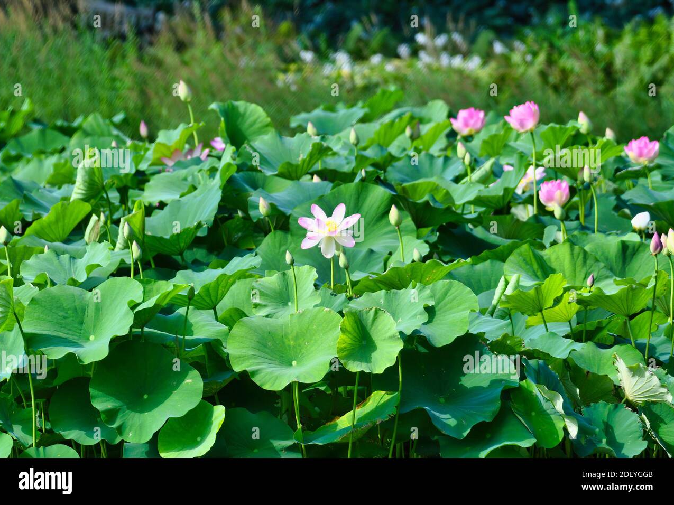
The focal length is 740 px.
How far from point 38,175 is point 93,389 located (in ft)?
5.75

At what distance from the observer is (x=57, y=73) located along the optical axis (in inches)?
231

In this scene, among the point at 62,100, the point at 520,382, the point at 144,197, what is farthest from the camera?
the point at 62,100

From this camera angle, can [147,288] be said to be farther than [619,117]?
No

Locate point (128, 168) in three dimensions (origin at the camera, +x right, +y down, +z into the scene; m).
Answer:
(-0.66, -0.27, 2.36)

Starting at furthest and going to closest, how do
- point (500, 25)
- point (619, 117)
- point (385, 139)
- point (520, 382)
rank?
point (500, 25), point (619, 117), point (385, 139), point (520, 382)

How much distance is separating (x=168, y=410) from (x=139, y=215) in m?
0.61

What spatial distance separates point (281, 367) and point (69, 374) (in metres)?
0.43

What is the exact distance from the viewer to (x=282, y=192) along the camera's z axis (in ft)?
6.75

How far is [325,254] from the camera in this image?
1602mm

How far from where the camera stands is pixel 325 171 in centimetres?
228

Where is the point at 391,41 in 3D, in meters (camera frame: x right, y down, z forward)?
(0.66, -2.54, 8.92)

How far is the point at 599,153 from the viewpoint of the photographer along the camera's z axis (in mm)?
2179

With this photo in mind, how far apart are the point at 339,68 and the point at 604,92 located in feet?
7.16

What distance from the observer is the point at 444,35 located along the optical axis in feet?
25.5

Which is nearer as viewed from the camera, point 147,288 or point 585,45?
point 147,288

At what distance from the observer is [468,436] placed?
1366 millimetres

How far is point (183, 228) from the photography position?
6.34 feet

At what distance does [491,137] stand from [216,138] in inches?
41.1

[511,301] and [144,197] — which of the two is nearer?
[511,301]

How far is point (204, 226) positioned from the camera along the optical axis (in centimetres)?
199

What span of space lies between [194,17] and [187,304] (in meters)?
7.64

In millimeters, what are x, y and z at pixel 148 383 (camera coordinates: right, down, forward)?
(-358, 248, 1406)
